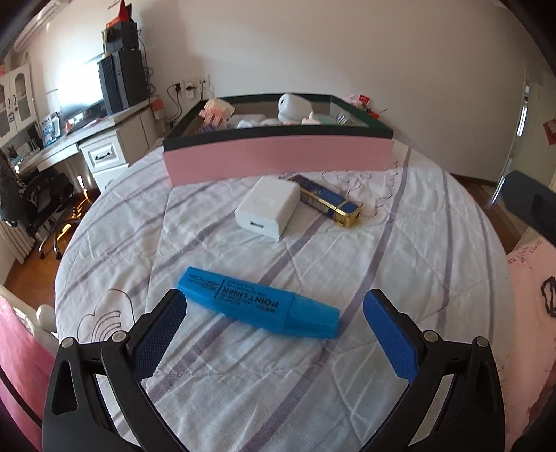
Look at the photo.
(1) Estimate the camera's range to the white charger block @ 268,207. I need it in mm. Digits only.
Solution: 168
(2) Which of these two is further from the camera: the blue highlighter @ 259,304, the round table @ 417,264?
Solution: round table
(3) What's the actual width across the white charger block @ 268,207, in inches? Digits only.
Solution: 1.7
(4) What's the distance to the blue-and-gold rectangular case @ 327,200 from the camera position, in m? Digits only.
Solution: 0.185
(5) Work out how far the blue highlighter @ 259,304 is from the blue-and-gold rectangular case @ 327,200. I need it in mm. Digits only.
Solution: 112
